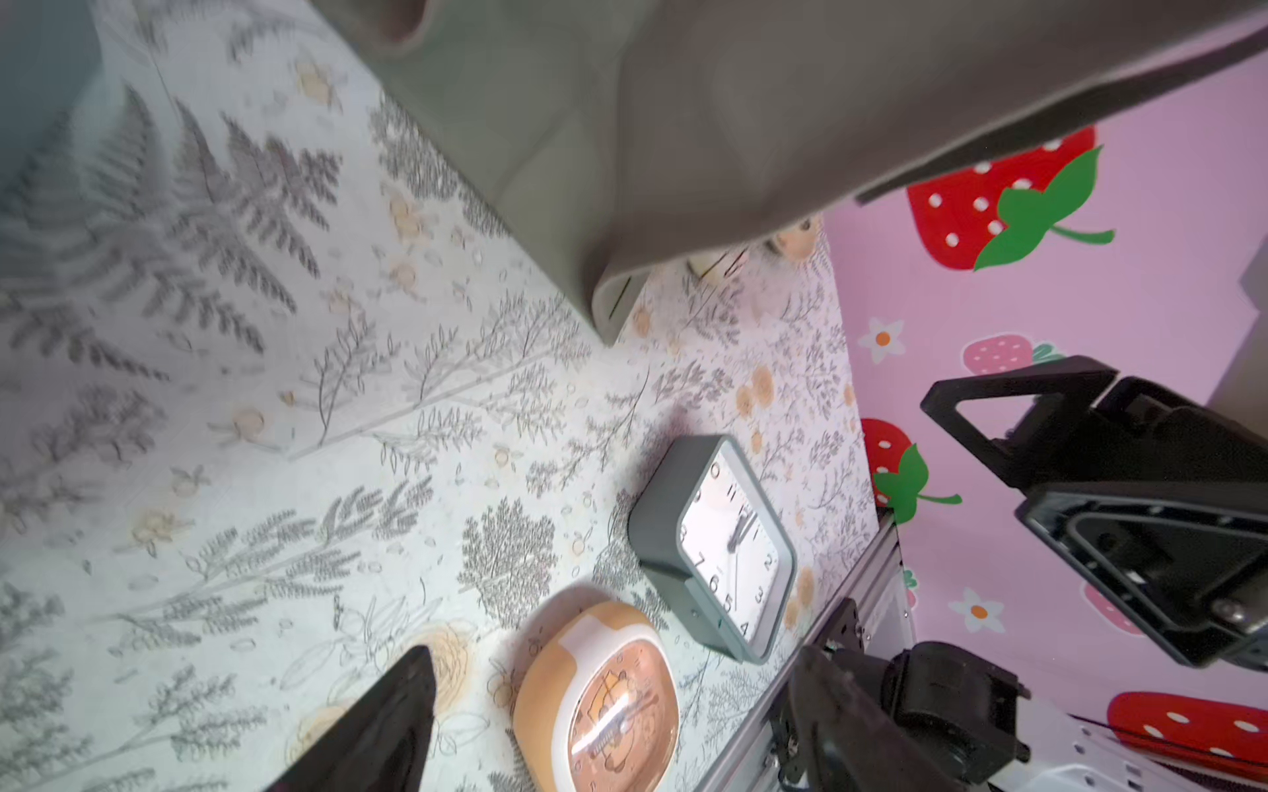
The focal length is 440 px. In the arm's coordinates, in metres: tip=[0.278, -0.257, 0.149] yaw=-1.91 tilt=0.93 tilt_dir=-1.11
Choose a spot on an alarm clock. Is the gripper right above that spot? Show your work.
Alarm clock: at (710, 546)
Where the gripper would land: (402, 567)
Error right in the picture ≈ 0.190 m
Error up in the picture ≈ -0.007 m, ignoring height (the point only appears above the landing spot because of the viewpoint)
Picture right, in the arm's axes = (cos(yaw), sin(yaw)) = (cos(-1.91), sin(-1.91)) = (-0.333, -0.943)
Picture up, in the arm's axes = (-sin(yaw), cos(yaw)) = (0.943, -0.333)
Move = error right × picture right + error up × picture up = 0.190 × (-0.333, -0.943) + (-0.007) × (0.943, -0.333) = (-0.070, -0.177) m
New position = tip + move = (0.278, -0.257) + (-0.070, -0.177) = (0.208, -0.434) m
Length of the move = √((-0.070)² + (-0.177)²) = 0.190 m
Lined up (within 0.02 m)? 0.190 ≥ 0.02, so no
